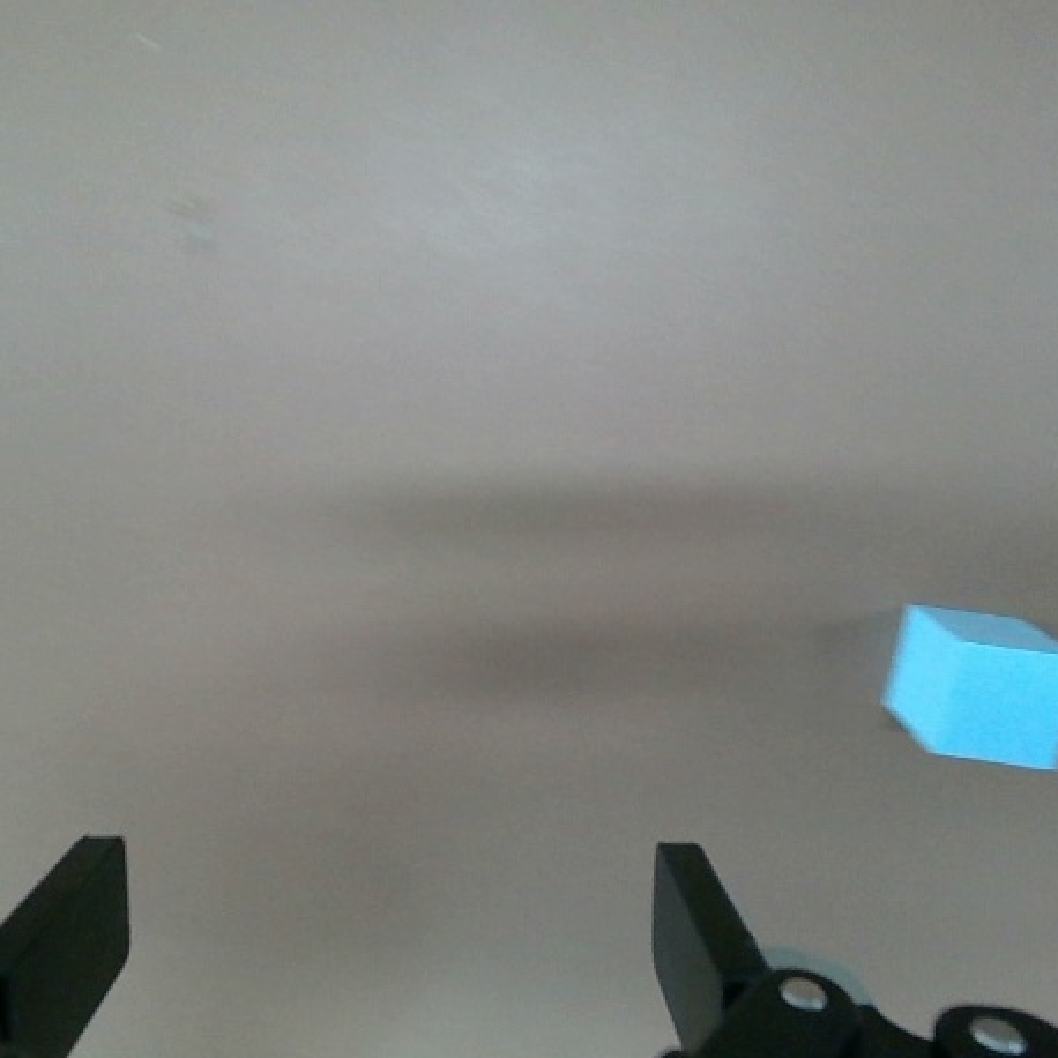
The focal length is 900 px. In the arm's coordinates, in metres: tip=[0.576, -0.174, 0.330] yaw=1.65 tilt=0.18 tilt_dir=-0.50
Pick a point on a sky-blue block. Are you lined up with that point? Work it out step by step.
Sky-blue block: pixel (985, 689)
Where the gripper would land: (491, 490)
Gap right in the picture ≈ 0.242 m
Gap up in the picture ≈ -0.086 m
Picture right, in the arm's axes = (cos(yaw), sin(yaw)) = (cos(1.65), sin(1.65)) = (-0.079, 0.997)
Picture up, in the arm's axes = (-sin(yaw), cos(yaw)) = (-0.997, -0.079)
Move = gap right × picture right + gap up × picture up = 0.242 × (-0.079, 0.997) + (-0.086) × (-0.997, -0.079) = (0.067, 0.248) m
Target = tip + move = (0.576, -0.174) + (0.067, 0.248) = (0.643, 0.074) m
Length of the move = √(0.067² + 0.248²) = 0.257 m
Lined up (within 0.02 m)? 0.257 ≥ 0.02, so no
